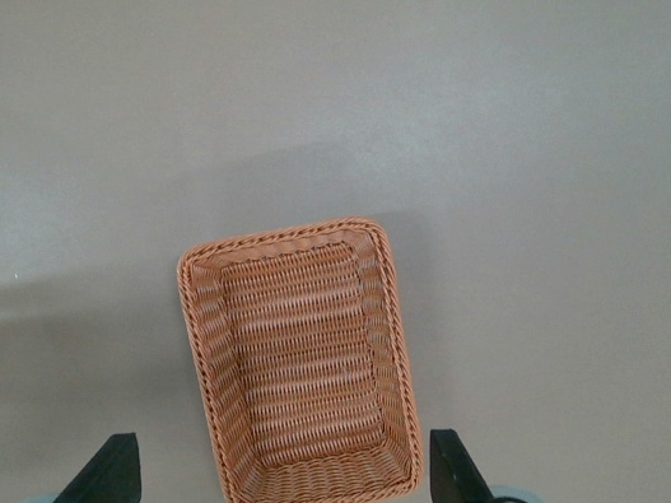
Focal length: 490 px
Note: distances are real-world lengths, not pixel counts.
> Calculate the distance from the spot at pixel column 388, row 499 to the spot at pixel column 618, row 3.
About 67.0 centimetres.
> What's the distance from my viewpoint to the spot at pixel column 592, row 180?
About 60.5 centimetres.
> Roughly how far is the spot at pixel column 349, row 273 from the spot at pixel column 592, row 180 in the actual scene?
About 31.4 centimetres.
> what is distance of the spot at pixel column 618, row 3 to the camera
About 58.1 centimetres.
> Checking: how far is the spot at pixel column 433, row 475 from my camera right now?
About 14.4 centimetres.
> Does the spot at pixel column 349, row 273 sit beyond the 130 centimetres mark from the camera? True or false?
False.
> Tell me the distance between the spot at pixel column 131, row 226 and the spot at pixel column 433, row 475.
About 55.1 centimetres.
